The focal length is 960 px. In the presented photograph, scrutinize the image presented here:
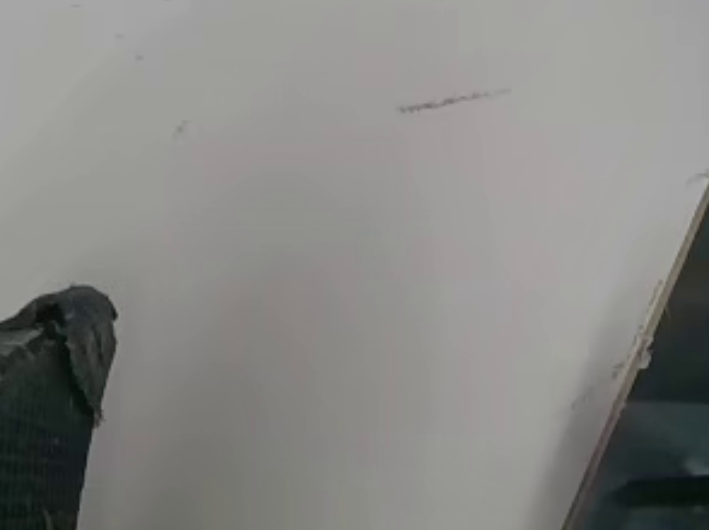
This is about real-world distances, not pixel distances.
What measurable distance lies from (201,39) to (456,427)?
6.9 centimetres

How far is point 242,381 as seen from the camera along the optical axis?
12.3cm

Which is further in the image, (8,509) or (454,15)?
(454,15)

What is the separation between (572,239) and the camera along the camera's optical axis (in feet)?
0.480

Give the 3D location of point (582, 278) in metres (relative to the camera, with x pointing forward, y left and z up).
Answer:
(0.144, -0.034, -0.002)

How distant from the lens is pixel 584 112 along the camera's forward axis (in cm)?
15.7

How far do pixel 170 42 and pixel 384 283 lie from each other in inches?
1.93

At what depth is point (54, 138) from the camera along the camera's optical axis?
0.426ft

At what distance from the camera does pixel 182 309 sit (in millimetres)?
125

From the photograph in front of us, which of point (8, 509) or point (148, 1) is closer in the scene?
point (8, 509)

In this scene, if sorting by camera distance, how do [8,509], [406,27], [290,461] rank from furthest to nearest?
[406,27]
[290,461]
[8,509]

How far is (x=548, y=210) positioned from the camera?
0.482 feet

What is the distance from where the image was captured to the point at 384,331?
0.432ft

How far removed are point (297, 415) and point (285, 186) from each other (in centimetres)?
3.4

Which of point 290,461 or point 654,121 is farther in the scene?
point 654,121

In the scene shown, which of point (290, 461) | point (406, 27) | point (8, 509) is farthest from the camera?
point (406, 27)

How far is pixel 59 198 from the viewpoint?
126 millimetres

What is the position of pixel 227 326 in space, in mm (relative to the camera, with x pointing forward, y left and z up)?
(126, 17, -8)

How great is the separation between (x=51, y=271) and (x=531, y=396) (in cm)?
6.7

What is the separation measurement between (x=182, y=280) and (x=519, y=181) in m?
0.055

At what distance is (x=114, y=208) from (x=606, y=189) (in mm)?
76

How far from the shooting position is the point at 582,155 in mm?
153

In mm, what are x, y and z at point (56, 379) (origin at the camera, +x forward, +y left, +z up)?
(89, 28, -11)
